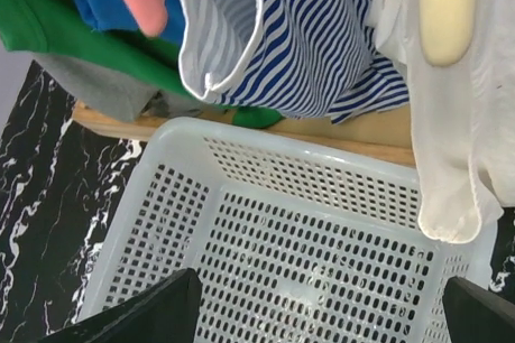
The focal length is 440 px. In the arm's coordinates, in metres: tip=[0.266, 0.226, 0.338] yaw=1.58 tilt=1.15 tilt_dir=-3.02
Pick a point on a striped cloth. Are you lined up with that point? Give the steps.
Striped cloth: at (278, 39)
Going straight down, the gripper lands at: (404, 327)
Gap right in the image ≈ -0.031 m
Gap up in the image ≈ 0.136 m
Image right, in the arm's axes = (cos(yaw), sin(yaw)) = (cos(1.58), sin(1.58)) = (-0.009, 1.000)
Image up, in the arm's axes = (-sin(yaw), cos(yaw)) = (-1.000, -0.009)
Move = gap right × image right + gap up × image up = -0.031 × (-0.009, 1.000) + 0.136 × (-1.000, -0.009) = (-0.136, -0.032) m
Target = tip + move = (0.266, 0.226) + (-0.136, -0.032) = (0.130, 0.194) m
Distance to move = √((-0.136)² + (-0.032)²) = 0.140 m
Lined up (within 0.02 m)? 0.140 ≥ 0.02, so no
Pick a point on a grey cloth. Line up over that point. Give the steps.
Grey cloth: at (113, 93)
Going straight down, the gripper lands at: (404, 327)
Gap right in the image ≈ -0.267 m
Gap up in the image ≈ 0.234 m
Image right, in the arm's axes = (cos(yaw), sin(yaw)) = (cos(1.58), sin(1.58)) = (-0.009, 1.000)
Image up, in the arm's axes = (-sin(yaw), cos(yaw)) = (-1.000, -0.009)
Move = gap right × image right + gap up × image up = -0.267 × (-0.009, 1.000) + 0.234 × (-1.000, -0.009) = (-0.232, -0.269) m
Target = tip + move = (0.266, 0.226) + (-0.232, -0.269) = (0.034, -0.043) m
Distance to move = √((-0.232)² + (-0.269)²) = 0.355 m
Lined up before the move (within 0.02 m)? 0.355 ≥ 0.02, so no
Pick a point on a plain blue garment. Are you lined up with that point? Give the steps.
Plain blue garment: at (104, 11)
Going straight down, the gripper lands at: (404, 327)
Gap right in the image ≈ -0.145 m
Gap up in the image ≈ 0.181 m
Image right, in the arm's axes = (cos(yaw), sin(yaw)) = (cos(1.58), sin(1.58)) = (-0.009, 1.000)
Image up, in the arm's axes = (-sin(yaw), cos(yaw)) = (-1.000, -0.009)
Move = gap right × image right + gap up × image up = -0.145 × (-0.009, 1.000) + 0.181 × (-1.000, -0.009) = (-0.180, -0.147) m
Target = tip + move = (0.266, 0.226) + (-0.180, -0.147) = (0.086, 0.079) m
Distance to move = √((-0.180)² + (-0.147)²) = 0.232 m
Lined up (within 0.02 m)? 0.232 ≥ 0.02, so no
